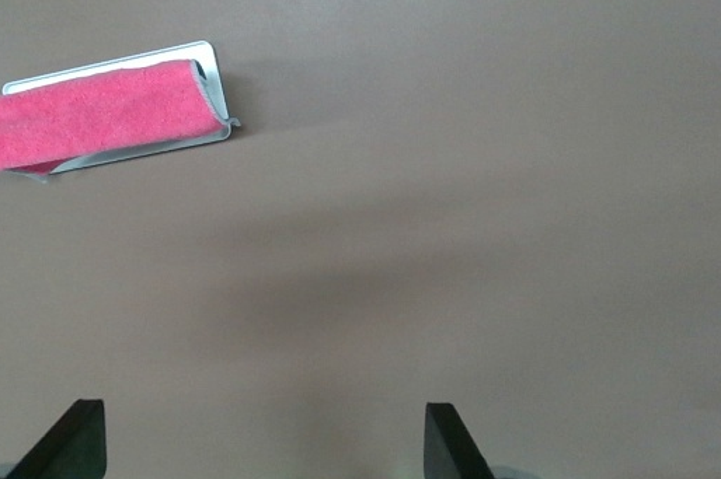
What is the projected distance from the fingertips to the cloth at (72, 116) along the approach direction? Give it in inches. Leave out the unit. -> 13
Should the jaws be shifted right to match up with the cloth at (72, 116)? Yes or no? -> no
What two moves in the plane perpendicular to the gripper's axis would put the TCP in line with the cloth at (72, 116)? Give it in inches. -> 7 left; 4 up
